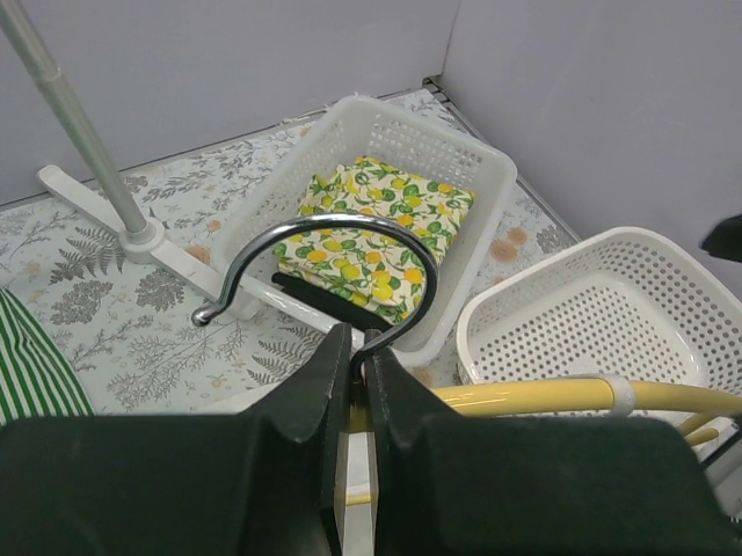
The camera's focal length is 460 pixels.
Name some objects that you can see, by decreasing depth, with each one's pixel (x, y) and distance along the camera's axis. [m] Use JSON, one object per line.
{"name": "white plastic basket", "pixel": [356, 126], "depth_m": 0.653}
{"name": "white plastic basket", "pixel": [632, 304], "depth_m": 0.627}
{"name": "black object", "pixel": [322, 300], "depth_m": 0.534}
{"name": "lemon print fabric", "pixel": [375, 272], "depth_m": 0.526}
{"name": "green striped fabric", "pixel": [36, 380], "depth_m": 0.455}
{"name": "black object", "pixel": [725, 241], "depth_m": 0.148}

